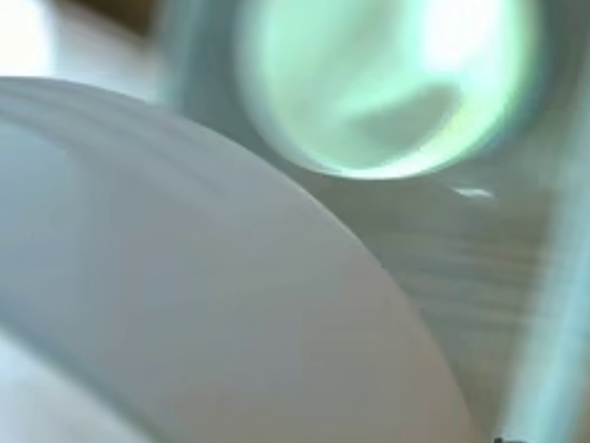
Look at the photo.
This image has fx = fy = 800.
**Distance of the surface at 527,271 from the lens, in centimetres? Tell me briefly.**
Measured from the camera, the surface at 527,271 is 34 centimetres away.

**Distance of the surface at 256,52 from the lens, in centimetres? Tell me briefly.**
Measured from the camera, the surface at 256,52 is 35 centimetres away.

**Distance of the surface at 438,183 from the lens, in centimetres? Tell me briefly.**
Measured from the camera, the surface at 438,183 is 37 centimetres away.

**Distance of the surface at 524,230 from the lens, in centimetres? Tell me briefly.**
Measured from the camera, the surface at 524,230 is 34 centimetres away.

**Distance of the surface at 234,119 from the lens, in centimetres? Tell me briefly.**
Measured from the camera, the surface at 234,119 is 37 centimetres away.

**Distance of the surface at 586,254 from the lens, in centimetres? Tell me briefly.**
Measured from the camera, the surface at 586,254 is 32 centimetres away.

